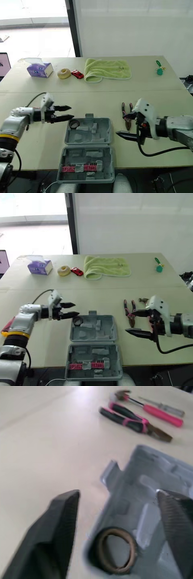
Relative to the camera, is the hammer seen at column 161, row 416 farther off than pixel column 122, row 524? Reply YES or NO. YES
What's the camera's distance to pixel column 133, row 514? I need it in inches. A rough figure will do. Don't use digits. seven inches
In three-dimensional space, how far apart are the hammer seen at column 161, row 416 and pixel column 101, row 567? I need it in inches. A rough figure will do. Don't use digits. fourteen inches
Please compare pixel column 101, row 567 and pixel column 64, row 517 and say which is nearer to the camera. pixel column 64, row 517
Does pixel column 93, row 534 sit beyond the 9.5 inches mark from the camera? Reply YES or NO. NO
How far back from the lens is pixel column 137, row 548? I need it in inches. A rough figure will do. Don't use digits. six inches
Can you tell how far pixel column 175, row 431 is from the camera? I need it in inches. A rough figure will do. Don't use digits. fourteen inches
